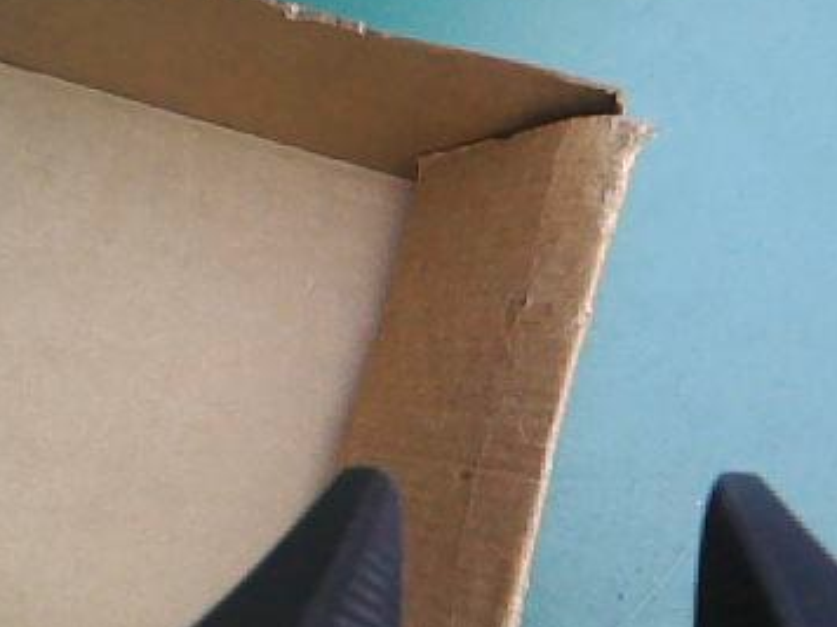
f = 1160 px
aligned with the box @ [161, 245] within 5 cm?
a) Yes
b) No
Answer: b
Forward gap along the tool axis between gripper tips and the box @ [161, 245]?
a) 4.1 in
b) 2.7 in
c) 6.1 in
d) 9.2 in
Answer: d
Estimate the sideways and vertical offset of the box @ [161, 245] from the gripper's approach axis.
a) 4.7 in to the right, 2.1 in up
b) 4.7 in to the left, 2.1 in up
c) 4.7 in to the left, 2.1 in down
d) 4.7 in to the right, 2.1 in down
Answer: c
